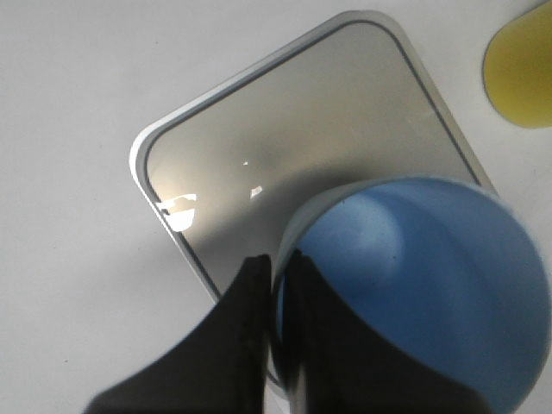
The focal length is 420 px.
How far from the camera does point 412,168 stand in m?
0.200

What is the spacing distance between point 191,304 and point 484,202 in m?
0.153

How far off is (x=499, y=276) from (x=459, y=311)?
22 millimetres

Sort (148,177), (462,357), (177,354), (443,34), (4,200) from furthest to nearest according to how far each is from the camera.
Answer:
1. (443,34)
2. (4,200)
3. (148,177)
4. (462,357)
5. (177,354)

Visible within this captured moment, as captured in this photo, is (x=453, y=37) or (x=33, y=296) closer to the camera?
(x=33, y=296)

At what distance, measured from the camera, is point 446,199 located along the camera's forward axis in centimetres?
14.9

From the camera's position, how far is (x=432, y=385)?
0.204 feet

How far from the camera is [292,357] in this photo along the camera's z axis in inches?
3.56

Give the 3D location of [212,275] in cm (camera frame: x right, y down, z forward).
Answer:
(-2.9, 3.9, 19.0)

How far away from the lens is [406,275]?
0.185 meters

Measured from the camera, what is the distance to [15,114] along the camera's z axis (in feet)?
0.697

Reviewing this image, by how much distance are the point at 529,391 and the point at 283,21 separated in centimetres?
19.5

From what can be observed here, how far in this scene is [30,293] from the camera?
21.4 centimetres

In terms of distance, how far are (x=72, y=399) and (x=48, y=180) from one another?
0.112m

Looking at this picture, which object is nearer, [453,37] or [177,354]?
[177,354]

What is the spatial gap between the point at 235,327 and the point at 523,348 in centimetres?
9.5

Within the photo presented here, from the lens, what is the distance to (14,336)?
0.213 metres

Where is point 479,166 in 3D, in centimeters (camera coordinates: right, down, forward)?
(9.9, -1.1, 20.7)

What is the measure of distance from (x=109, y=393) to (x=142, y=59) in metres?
0.192

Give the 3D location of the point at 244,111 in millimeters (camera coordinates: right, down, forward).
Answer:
(-14, -34, 190)

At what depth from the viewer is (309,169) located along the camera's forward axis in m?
0.193

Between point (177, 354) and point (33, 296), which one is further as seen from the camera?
point (33, 296)

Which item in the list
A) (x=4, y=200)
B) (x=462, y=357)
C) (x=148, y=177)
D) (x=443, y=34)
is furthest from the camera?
(x=443, y=34)
